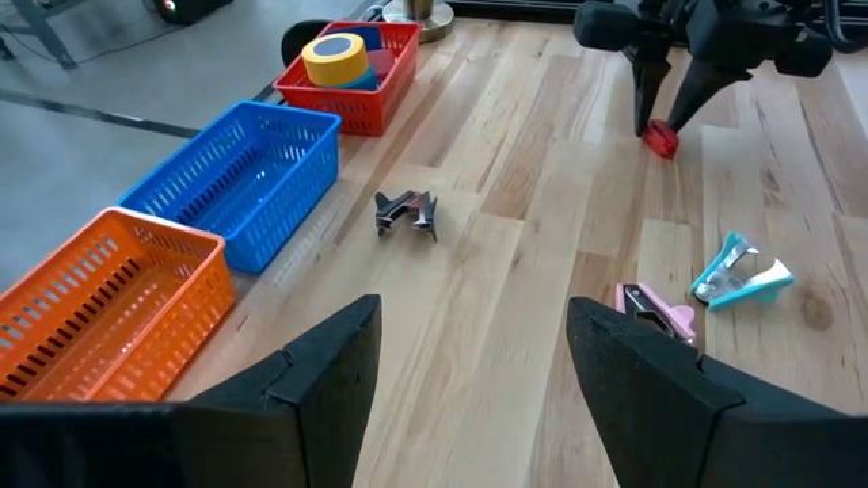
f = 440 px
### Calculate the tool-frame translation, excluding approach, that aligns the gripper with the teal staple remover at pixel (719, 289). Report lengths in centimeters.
right by 17.7 cm; down by 6.9 cm

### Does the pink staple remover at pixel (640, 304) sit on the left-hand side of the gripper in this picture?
no

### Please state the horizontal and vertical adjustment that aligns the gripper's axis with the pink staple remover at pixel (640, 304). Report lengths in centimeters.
right by 12.0 cm; down by 7.4 cm

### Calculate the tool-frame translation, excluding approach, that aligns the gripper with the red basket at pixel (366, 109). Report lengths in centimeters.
left by 7.9 cm; up by 3.8 cm

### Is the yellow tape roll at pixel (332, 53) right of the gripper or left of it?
left

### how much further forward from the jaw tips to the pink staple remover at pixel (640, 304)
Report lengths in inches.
~6.2 in

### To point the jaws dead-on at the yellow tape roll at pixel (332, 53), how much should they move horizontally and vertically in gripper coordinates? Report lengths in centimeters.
left by 11.0 cm; up by 8.8 cm

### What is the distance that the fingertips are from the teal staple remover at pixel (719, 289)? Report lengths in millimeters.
~253 mm

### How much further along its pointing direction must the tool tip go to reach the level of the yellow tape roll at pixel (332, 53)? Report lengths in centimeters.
~35.5 cm

